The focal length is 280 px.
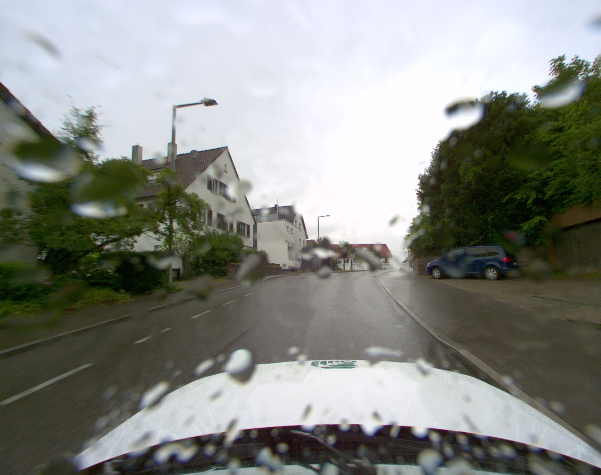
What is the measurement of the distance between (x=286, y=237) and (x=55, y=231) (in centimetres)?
2890

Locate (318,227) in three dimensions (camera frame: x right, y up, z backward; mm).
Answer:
(2852, 1343, -41274)

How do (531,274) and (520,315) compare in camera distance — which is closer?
(520,315)

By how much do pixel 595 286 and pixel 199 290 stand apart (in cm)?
1370

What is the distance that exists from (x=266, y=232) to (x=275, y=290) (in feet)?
84.9

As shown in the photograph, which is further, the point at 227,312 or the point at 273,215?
the point at 273,215

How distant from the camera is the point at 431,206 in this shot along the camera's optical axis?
15883mm

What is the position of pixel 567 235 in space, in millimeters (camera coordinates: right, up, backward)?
(11785, 121, -11165)

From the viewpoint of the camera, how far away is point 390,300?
8.76m

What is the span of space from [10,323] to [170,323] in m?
2.97

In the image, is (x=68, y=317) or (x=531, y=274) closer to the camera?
(x=68, y=317)

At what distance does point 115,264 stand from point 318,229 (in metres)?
31.1

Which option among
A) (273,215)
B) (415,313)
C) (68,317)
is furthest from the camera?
(273,215)

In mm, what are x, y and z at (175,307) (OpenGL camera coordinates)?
(-3545, -2024, -8390)

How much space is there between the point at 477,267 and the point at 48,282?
50.5ft

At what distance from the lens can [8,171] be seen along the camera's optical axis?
10167 mm

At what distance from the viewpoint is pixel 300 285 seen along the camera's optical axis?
1412cm

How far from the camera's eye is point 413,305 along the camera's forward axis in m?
7.47

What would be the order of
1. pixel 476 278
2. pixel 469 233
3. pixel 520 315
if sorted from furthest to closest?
pixel 469 233 > pixel 476 278 > pixel 520 315

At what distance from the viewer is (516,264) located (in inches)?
456

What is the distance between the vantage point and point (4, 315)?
650cm

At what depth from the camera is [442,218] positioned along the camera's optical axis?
14.7 meters

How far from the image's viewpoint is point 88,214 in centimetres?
845
